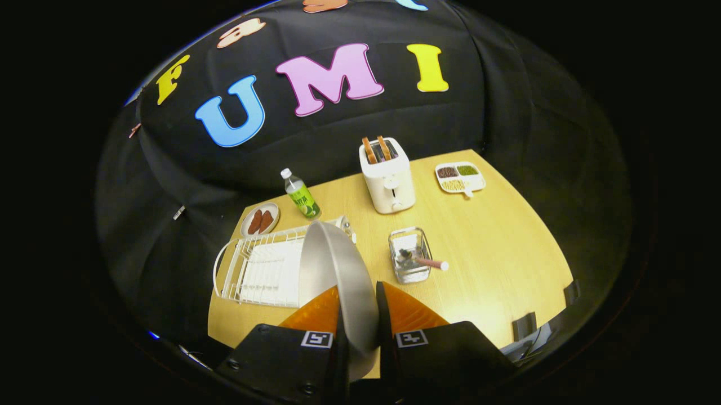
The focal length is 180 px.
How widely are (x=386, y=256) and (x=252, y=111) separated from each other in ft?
2.404

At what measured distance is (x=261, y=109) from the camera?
0.505 metres

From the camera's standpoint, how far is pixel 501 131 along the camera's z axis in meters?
0.633

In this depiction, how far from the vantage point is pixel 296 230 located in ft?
1.553

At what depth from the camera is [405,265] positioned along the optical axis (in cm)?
36.2

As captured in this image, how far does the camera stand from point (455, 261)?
1.182ft

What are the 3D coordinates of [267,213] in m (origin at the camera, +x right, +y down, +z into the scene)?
(-0.389, 0.016, 0.660)

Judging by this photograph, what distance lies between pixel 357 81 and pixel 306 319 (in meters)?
0.718

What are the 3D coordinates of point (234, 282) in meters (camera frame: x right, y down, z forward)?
(-0.432, 0.274, 0.451)

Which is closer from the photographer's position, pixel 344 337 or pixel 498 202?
pixel 344 337

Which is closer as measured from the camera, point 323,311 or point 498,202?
point 323,311

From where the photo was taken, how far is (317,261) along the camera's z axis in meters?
0.221

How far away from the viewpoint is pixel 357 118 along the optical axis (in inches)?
24.11

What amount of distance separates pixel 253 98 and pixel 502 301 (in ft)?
3.250

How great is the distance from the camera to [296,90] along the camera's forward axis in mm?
480

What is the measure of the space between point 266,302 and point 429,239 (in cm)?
47.1

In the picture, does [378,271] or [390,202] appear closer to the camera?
[378,271]

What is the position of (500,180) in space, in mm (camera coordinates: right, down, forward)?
(448, -113, 487)

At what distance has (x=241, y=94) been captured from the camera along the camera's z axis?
16.76 inches

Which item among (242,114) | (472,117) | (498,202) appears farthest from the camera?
(472,117)

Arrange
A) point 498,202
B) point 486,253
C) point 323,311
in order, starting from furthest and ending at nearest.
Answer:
point 498,202, point 486,253, point 323,311

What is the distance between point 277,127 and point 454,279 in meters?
0.783

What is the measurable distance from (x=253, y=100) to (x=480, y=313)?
0.966 metres
